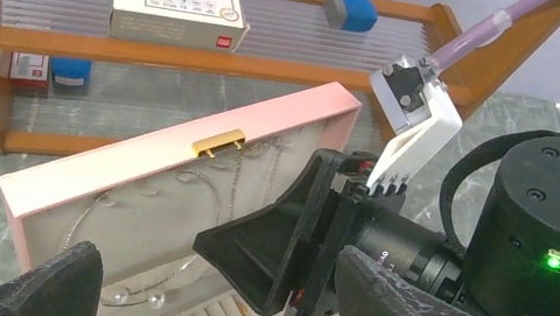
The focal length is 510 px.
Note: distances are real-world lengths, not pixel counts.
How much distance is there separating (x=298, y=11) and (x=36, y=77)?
0.961ft

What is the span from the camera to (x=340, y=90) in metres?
0.36

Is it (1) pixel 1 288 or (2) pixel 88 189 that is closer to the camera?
(1) pixel 1 288

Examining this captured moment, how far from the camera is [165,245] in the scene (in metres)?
0.35

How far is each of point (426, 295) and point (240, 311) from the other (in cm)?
33.6

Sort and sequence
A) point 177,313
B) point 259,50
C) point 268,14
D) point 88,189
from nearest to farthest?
point 88,189 < point 177,313 < point 259,50 < point 268,14

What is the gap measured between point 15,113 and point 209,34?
24.9 centimetres

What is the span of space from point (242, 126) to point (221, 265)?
88 mm

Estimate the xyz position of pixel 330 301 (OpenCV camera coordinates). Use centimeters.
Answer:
(2.7, 7.7, 26.9)

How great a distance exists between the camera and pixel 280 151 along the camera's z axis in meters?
0.36

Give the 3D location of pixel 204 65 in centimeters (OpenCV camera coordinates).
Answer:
(-6.8, -8.1, 45.1)

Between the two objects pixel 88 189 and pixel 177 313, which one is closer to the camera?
pixel 88 189

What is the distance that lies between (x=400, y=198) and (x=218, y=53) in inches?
9.50

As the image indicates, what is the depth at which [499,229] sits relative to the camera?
0.638 feet

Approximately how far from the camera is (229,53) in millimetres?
469

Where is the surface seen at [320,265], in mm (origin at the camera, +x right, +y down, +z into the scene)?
(21, 56, 263)

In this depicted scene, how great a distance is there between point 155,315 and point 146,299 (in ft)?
0.07

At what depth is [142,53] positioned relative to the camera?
0.43m

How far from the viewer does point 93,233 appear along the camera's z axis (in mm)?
294

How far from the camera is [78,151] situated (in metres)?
0.51

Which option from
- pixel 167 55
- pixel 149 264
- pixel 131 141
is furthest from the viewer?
pixel 167 55

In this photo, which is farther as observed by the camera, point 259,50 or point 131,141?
point 259,50

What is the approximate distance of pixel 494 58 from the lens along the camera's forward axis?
1.745 ft
